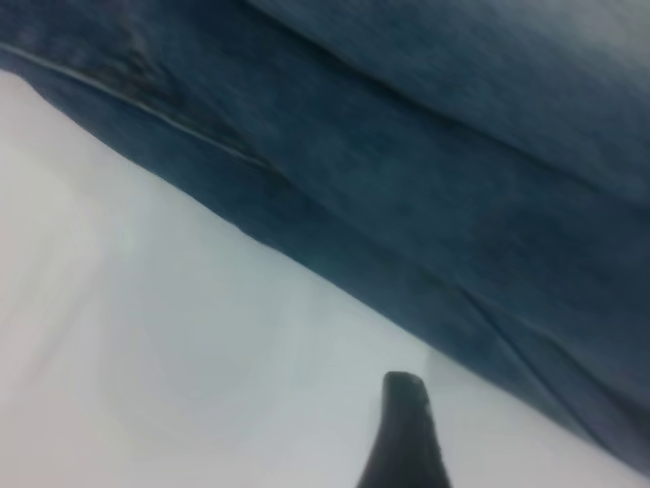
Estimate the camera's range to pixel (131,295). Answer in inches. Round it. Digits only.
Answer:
10
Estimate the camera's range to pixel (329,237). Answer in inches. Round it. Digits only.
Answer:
9
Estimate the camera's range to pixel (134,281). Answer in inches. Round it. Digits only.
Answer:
10
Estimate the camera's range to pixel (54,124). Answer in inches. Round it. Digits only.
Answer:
10
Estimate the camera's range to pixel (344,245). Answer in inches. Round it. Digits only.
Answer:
9
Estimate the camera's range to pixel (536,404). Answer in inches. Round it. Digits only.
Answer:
9
